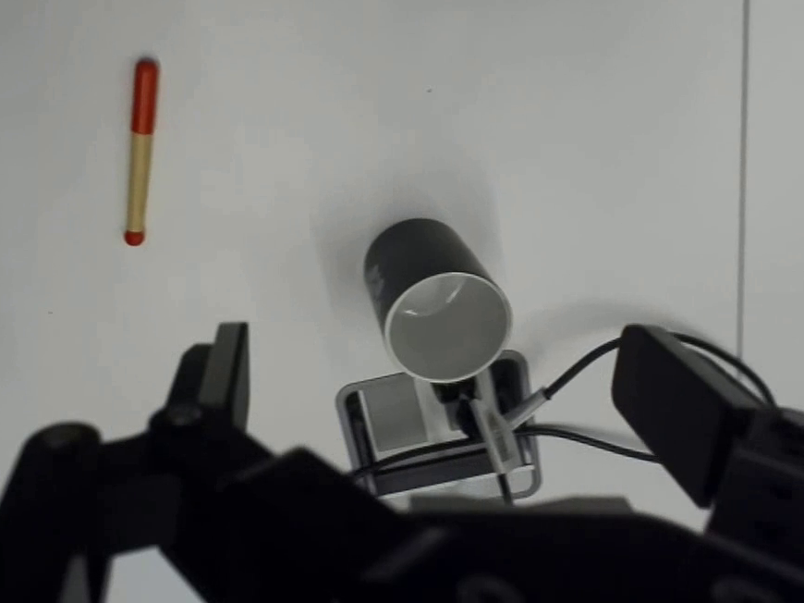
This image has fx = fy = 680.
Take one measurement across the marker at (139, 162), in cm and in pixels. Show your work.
Actual size ≈ 13.5 cm
Edges: (133, 245), (148, 58)
Size in the image = √((148 − 133)² + (245 − 58)²) = 188 px
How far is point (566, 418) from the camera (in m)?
0.59
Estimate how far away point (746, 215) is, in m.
0.52
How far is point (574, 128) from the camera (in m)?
0.48
